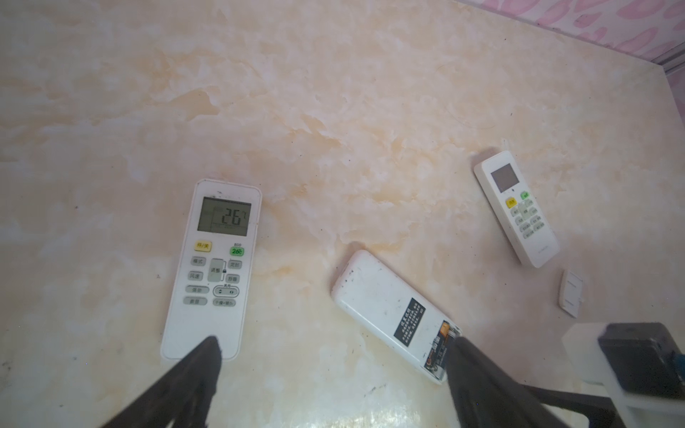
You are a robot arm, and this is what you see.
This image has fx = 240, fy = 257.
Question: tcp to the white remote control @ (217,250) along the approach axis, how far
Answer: 0.100 m

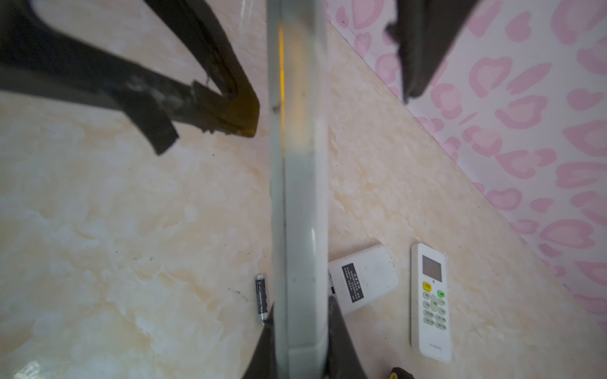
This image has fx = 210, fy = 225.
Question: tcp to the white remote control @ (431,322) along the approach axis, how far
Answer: 0.105 m

